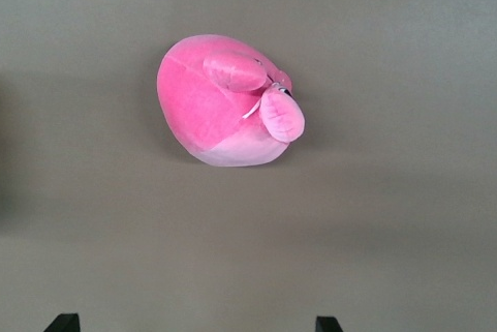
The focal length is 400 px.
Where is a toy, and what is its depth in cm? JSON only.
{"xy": [229, 107], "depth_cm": 42.1}
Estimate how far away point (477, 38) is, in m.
0.55
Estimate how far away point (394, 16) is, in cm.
53.9
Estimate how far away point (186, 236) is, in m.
0.64
